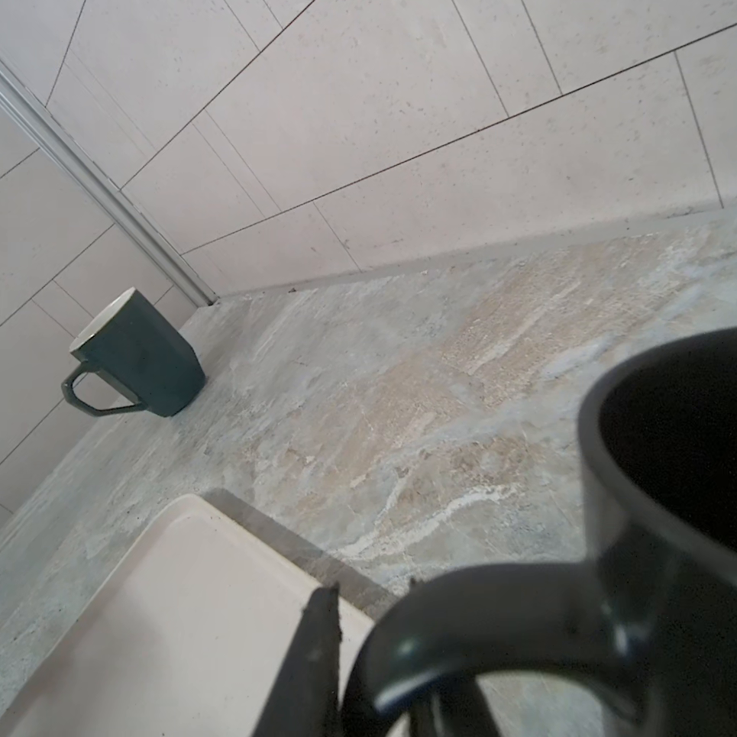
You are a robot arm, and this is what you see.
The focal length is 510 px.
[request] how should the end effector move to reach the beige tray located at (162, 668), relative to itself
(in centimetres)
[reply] left 10.9, then down 18.9, then forward 10.6
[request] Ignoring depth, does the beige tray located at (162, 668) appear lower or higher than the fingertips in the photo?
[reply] lower
